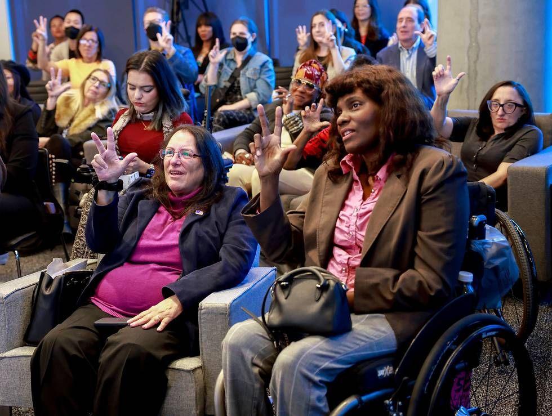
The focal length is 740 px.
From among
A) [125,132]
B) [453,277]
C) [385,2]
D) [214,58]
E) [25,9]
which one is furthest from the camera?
[25,9]

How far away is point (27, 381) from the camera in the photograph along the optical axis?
2467 millimetres

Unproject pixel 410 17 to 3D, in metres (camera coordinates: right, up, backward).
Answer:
(0.96, 1.36, -5.26)

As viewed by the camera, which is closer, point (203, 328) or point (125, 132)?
point (203, 328)

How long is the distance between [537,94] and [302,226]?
291cm

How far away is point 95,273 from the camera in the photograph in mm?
2621

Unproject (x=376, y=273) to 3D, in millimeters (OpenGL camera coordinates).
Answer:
(276, -181, -2021)

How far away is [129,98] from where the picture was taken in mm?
3635

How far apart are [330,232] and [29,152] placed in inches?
85.5

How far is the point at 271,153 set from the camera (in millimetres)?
2246

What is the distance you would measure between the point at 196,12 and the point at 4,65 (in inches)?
179

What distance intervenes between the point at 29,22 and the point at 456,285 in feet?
29.7

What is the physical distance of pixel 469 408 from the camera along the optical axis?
213cm

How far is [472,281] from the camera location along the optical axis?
2.10m

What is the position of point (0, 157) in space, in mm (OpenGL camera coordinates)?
(-1260, 232, -3367)

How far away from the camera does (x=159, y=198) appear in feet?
8.93

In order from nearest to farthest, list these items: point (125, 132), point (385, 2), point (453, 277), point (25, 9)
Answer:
1. point (453, 277)
2. point (125, 132)
3. point (385, 2)
4. point (25, 9)

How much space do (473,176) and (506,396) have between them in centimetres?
151

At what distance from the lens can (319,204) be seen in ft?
7.47

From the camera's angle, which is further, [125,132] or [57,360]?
[125,132]

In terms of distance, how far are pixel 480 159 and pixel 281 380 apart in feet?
7.83

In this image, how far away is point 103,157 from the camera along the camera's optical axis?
2.60m

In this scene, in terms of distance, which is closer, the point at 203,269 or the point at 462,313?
the point at 462,313
